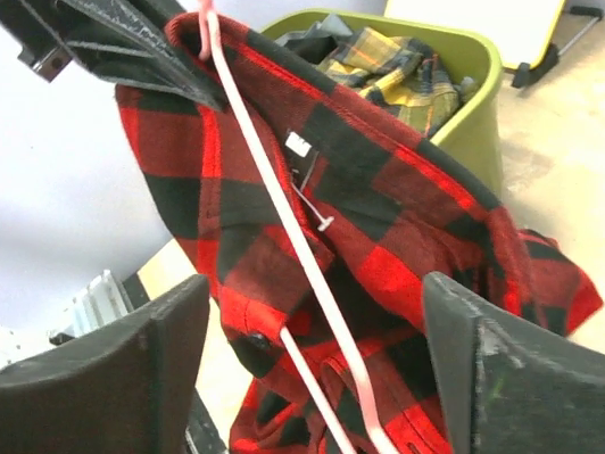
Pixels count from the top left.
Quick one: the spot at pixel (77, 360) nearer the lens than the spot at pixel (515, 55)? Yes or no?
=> yes
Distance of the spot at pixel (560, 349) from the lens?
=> 80 mm
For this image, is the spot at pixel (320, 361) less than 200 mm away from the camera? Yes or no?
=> no
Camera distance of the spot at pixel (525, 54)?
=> 538 mm
